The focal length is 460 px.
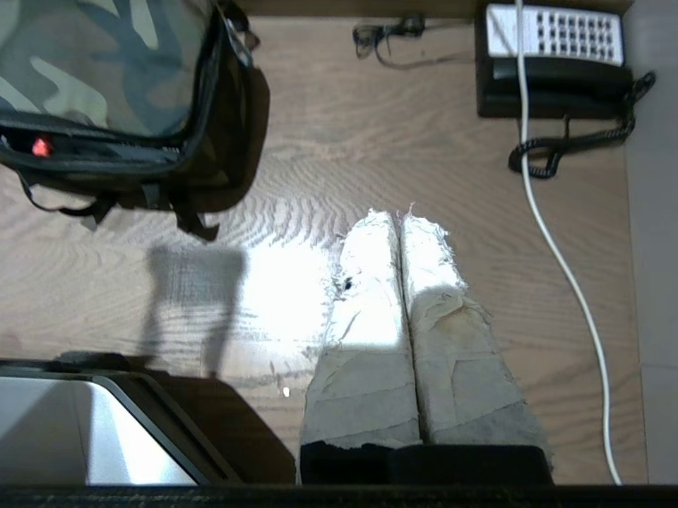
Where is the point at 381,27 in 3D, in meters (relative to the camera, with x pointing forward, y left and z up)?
(0.704, -0.067, 0.350)

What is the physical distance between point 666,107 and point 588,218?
16.9 centimetres

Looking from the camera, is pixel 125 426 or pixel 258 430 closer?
pixel 125 426

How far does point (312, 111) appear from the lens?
27.28 inches

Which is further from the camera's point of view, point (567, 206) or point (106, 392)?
point (567, 206)

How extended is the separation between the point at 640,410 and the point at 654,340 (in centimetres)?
10.6

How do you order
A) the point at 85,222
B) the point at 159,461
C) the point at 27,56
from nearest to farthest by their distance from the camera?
the point at 159,461, the point at 27,56, the point at 85,222

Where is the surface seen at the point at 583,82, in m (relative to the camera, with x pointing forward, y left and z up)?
(0.610, -0.335, 0.235)

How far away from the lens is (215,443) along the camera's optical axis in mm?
619

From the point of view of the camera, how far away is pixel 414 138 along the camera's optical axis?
2.229ft

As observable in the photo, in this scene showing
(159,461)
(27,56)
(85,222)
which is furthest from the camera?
(85,222)

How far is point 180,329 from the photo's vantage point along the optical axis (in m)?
0.65

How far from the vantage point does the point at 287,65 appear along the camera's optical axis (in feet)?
2.32

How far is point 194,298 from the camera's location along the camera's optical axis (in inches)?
25.72

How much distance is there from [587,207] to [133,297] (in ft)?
2.19

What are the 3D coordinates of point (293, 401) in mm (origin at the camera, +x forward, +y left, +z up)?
(624, 61, -201)

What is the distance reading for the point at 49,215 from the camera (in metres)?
0.69

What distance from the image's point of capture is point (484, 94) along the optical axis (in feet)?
2.10

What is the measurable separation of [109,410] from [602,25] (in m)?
0.79

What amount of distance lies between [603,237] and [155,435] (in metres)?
0.62

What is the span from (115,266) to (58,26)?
309 mm

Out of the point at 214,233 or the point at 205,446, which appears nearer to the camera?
the point at 205,446

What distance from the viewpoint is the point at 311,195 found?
67.1 centimetres
